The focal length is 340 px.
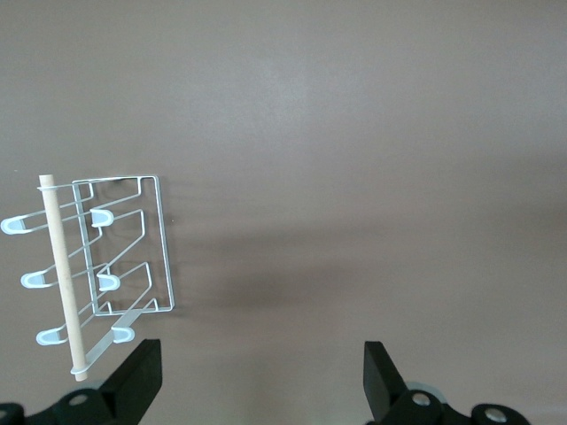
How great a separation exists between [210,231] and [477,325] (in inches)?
19.42

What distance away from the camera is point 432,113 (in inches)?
20.90

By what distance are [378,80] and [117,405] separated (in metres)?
0.525

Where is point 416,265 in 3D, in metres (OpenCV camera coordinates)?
(0.221, 0.083, 0.579)

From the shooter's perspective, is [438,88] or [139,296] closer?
[438,88]

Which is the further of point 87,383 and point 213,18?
point 87,383

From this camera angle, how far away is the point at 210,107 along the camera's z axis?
522 mm

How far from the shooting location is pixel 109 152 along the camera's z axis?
20.89 inches

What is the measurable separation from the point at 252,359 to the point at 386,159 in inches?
16.16

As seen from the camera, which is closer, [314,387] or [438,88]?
[438,88]

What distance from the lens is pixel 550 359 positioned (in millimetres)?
620

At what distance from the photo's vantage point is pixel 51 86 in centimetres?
51.0

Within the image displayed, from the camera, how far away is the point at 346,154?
54.0 centimetres

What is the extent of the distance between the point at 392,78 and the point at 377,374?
0.494 meters

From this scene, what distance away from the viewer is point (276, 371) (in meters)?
0.611

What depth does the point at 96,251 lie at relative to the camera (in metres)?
0.561

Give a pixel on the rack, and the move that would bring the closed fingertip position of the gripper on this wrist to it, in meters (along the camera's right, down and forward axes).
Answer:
[123,335], offset (-0.194, 0.087, 0.263)

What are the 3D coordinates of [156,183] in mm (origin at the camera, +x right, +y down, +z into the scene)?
(-205, -52, 540)
